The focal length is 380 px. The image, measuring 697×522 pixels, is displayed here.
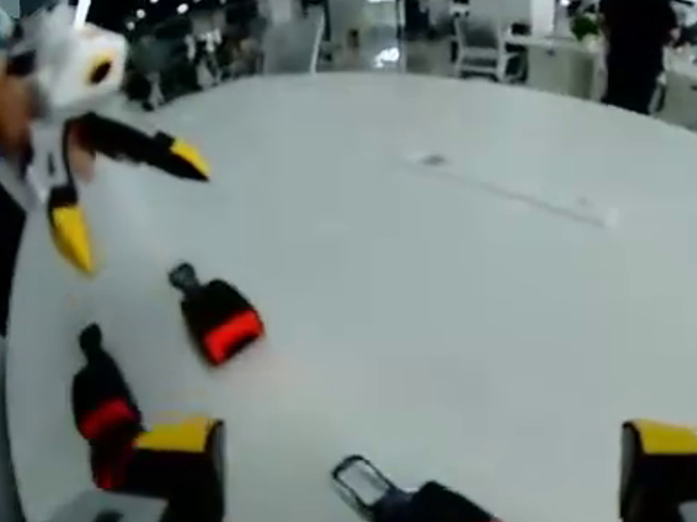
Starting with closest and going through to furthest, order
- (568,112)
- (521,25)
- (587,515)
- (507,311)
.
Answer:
(587,515) < (507,311) < (568,112) < (521,25)

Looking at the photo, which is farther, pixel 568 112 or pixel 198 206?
pixel 568 112

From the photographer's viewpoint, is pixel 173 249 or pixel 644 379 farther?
pixel 173 249

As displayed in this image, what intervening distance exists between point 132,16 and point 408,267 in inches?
259.07

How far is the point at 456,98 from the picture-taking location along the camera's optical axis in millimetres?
805

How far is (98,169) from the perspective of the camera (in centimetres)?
85.9

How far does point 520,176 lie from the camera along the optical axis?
0.43m

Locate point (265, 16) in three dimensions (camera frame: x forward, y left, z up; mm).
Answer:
(5091, 1487, 3955)

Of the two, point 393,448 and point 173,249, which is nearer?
point 393,448

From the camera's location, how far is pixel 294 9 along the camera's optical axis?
515.5 centimetres

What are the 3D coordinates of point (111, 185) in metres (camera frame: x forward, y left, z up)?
(0.698, 0.531, 0.164)

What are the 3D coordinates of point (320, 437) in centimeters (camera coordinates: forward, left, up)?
(20.6, 1.9, -10.5)

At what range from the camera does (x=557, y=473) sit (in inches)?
6.18

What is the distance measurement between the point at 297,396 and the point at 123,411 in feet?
0.41

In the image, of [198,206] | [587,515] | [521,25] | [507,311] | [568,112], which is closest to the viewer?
[587,515]

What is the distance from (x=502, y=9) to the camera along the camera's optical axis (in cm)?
370.4

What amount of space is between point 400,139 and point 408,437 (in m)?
0.50

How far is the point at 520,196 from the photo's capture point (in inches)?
15.52

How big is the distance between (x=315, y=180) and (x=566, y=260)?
1.093 ft

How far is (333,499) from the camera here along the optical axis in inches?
6.81

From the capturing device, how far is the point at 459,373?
226 mm

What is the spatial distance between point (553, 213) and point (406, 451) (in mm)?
297

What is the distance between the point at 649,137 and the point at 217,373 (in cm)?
80.8
